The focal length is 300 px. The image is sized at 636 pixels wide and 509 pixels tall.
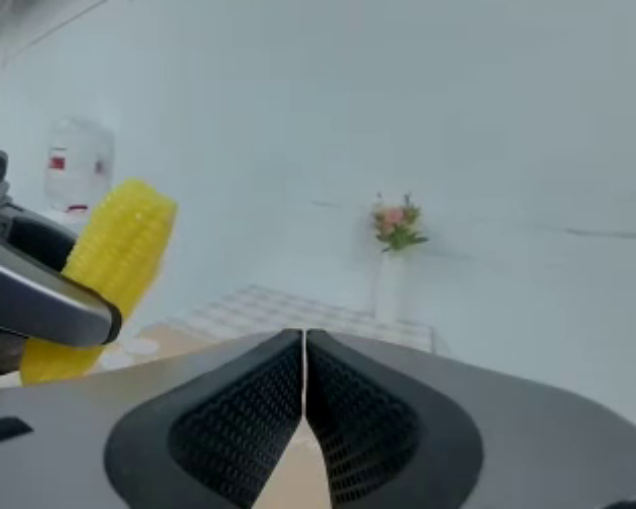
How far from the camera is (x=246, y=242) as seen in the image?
108.1 centimetres

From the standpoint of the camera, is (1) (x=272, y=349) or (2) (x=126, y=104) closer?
(1) (x=272, y=349)

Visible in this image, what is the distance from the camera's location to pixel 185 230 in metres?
1.178

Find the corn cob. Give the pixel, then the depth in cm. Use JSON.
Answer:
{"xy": [102, 270], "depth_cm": 14.5}

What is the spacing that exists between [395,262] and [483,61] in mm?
636

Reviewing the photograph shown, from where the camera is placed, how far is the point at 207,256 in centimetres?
115.5

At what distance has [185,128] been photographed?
1.100 meters

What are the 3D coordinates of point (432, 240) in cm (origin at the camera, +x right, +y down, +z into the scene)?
(32.9, -3.3, 86.2)

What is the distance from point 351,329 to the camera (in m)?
0.847

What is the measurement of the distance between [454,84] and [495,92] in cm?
12.0

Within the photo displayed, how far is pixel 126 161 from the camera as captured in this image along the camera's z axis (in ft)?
4.128

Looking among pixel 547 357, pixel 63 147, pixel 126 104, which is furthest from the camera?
pixel 126 104

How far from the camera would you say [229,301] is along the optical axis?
929mm

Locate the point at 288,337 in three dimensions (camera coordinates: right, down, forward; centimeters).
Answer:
(-1.1, 3.1, 11.5)

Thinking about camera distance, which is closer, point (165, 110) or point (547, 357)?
point (547, 357)

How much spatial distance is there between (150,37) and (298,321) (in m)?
1.411

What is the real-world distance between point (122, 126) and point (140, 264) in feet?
4.923

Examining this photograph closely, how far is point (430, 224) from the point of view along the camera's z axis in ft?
2.802
